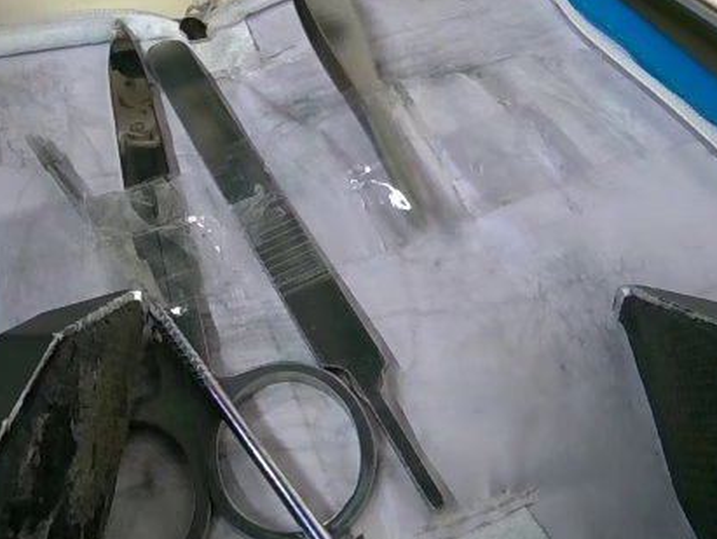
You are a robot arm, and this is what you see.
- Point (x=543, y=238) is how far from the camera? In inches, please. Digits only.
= 4
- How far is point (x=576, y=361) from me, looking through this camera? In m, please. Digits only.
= 0.10
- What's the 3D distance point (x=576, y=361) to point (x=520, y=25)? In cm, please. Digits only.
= 9
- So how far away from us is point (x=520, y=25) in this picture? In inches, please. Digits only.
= 6
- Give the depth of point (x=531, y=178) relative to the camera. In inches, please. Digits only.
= 5
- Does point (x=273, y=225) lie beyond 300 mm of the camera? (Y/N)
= N.
